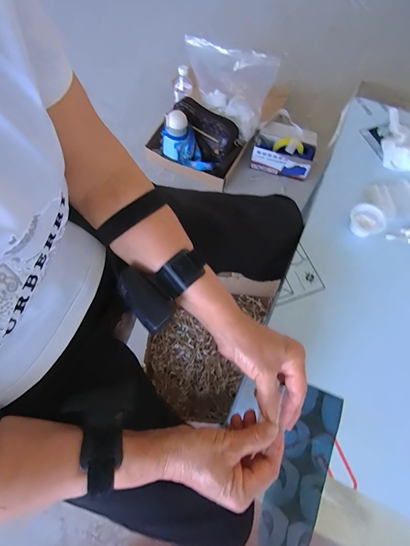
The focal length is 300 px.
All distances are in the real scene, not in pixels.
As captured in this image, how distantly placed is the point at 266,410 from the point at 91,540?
68.3cm

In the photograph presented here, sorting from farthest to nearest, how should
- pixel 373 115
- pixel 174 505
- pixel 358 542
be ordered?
pixel 373 115 > pixel 174 505 > pixel 358 542

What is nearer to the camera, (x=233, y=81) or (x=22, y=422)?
(x=22, y=422)

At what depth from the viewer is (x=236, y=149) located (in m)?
1.039

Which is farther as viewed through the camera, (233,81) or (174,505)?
(233,81)

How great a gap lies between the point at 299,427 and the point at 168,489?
189 millimetres

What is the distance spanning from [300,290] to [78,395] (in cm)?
32.7

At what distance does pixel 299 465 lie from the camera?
1.196 feet

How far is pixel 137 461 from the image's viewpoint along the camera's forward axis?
0.867 feet

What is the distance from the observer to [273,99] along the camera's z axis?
4.409 ft

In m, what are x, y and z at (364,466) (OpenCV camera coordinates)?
(0.191, 0.232, 0.365)

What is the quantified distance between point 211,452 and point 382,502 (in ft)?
0.767

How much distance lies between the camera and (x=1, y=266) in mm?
191

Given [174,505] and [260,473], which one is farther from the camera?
[174,505]

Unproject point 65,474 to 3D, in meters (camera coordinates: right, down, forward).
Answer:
(-0.116, 0.167, 0.247)

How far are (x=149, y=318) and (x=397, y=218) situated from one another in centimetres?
44.2

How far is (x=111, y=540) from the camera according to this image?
690 millimetres

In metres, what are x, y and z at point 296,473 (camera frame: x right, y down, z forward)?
(0.109, 0.239, 0.361)

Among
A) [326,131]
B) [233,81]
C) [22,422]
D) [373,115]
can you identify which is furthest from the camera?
[326,131]

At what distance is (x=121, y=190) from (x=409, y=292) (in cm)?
43.8

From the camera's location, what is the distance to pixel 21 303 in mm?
209

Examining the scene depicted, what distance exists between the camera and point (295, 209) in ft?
1.661

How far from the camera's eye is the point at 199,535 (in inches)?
14.66
